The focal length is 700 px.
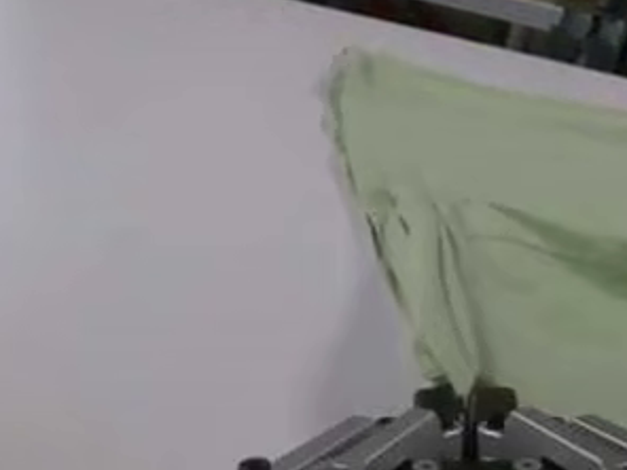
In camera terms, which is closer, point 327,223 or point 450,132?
point 327,223

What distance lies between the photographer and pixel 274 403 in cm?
22.9

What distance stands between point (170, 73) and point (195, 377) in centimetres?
22.9

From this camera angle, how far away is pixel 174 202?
0.310 meters

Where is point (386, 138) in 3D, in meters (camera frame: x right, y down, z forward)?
(0.042, -0.054, 0.389)

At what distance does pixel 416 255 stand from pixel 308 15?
0.981ft

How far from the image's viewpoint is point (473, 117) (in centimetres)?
43.2

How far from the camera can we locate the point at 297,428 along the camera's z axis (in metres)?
0.222

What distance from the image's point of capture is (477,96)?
0.456 meters

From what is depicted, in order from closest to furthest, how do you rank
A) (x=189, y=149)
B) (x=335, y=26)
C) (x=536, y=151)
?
(x=189, y=149)
(x=536, y=151)
(x=335, y=26)

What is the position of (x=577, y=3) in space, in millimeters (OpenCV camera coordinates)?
(393, -346, 992)

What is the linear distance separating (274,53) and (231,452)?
0.308m

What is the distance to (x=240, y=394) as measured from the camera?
0.756 feet

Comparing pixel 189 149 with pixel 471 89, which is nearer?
pixel 189 149

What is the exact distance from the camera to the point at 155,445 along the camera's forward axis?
0.691 feet

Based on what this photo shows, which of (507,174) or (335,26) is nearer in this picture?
(507,174)

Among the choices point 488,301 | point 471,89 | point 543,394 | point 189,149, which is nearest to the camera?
point 543,394

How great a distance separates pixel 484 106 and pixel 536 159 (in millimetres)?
64

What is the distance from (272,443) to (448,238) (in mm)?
135

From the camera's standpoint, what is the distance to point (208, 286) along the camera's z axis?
10.61 inches

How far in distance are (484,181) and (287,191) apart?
0.110 metres

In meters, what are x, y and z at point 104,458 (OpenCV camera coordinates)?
(-0.057, 0.062, 0.205)

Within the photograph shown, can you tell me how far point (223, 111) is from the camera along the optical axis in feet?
1.264
